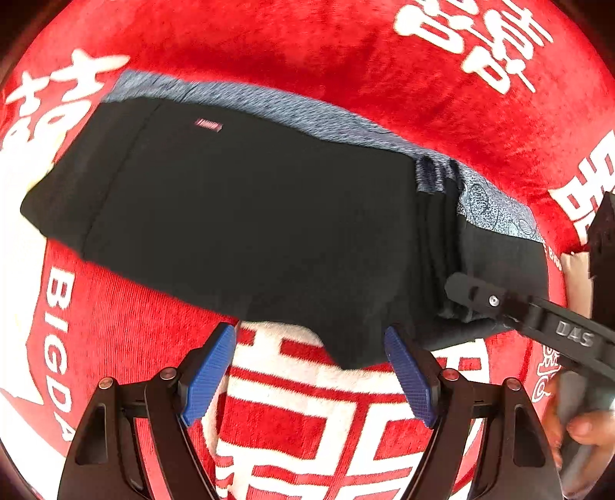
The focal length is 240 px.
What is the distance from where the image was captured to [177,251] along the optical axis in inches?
8.43

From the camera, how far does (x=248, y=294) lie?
0.231 meters

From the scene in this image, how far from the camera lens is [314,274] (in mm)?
255

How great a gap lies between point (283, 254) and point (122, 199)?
0.701 feet

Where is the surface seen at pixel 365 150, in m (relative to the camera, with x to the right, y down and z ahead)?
(0.086, -0.162, 0.315)

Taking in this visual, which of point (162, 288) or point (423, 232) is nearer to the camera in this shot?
point (162, 288)

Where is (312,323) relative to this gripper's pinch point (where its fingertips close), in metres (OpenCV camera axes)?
(0.006, 0.031, 0.112)

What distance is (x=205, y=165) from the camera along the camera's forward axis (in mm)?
245

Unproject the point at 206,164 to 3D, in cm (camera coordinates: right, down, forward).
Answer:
(-11.9, -11.4, 24.6)

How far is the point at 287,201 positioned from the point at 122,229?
0.662ft

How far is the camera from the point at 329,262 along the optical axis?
262 millimetres

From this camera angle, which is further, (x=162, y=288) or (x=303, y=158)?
(x=303, y=158)

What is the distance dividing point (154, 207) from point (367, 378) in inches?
12.18

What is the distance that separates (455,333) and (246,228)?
0.284 m

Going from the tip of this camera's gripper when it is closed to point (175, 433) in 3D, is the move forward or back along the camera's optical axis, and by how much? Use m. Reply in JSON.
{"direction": "back", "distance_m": 0.081}

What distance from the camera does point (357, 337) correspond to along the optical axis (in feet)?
0.806

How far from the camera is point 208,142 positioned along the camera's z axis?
25.2 cm

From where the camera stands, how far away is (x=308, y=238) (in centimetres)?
26.5

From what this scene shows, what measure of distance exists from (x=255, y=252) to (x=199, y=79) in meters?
0.298

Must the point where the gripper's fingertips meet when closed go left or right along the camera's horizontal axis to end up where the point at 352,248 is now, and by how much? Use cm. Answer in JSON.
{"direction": "right", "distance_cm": 5.2}

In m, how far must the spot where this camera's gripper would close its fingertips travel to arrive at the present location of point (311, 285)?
0.121

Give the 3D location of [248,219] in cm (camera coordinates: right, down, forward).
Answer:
(-6.4, -4.5, 24.8)

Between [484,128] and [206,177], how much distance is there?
0.419 m

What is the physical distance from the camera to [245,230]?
9.63 inches
